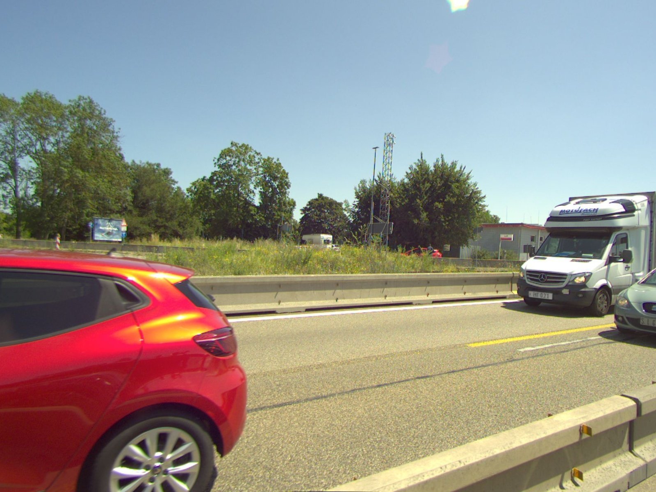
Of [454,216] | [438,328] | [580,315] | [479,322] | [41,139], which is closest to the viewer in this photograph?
[438,328]

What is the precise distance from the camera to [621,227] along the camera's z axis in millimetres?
10651

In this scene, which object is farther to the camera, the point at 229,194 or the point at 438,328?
the point at 229,194

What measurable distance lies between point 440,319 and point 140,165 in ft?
222

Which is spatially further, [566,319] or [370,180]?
[370,180]

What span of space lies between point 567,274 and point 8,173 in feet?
192

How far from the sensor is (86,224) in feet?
195

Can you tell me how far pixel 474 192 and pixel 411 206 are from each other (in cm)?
572

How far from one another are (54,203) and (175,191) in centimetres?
2212

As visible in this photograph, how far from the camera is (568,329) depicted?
25.1 feet

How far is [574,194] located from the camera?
12888 millimetres

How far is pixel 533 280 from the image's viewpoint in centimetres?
1096

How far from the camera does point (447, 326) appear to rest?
759cm

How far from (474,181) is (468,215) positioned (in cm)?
291

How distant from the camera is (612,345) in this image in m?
6.52

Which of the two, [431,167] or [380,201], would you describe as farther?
[380,201]

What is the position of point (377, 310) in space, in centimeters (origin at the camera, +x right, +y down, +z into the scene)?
(114, 142, 924)

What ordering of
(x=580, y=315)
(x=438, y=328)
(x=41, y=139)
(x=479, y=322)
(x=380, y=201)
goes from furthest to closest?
1. (x=41, y=139)
2. (x=380, y=201)
3. (x=580, y=315)
4. (x=479, y=322)
5. (x=438, y=328)

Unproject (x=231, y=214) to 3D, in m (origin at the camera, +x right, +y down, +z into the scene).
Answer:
(-12.64, -3.96, 52.92)

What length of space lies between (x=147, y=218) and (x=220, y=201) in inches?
574

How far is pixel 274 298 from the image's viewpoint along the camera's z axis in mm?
2660

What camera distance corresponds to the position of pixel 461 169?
36584mm

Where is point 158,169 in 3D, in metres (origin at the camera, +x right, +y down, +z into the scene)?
(-28.68, -12.33, 68.59)
